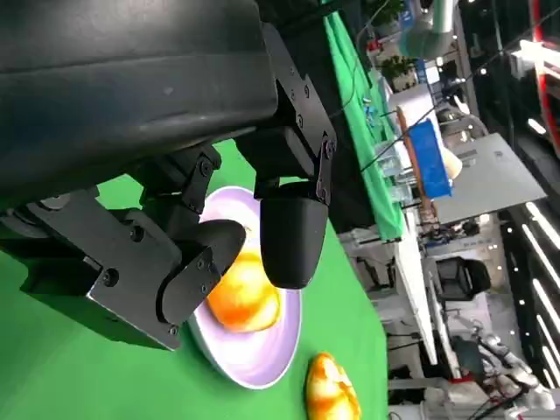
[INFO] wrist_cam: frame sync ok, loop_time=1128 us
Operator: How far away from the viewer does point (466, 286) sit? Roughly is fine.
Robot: approximately 254 centimetres
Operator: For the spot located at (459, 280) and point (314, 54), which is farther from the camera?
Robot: the spot located at (459, 280)
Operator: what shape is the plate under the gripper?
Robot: It's round, though it looks like an oval from this angle.
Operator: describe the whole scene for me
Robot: A black gripper is over a pale plate on a bright green surface, with an orange and yellow bread-like item on the plate and another one beside it. Behind that is a cluttered workshop or lab with tables, equipment and bright strip lights. The background looks tilted on its side.
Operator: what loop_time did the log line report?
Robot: 1128 us
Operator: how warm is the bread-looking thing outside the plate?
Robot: Can't tell temperature from a photo.
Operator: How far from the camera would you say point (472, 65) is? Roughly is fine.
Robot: approximately 465 centimetres
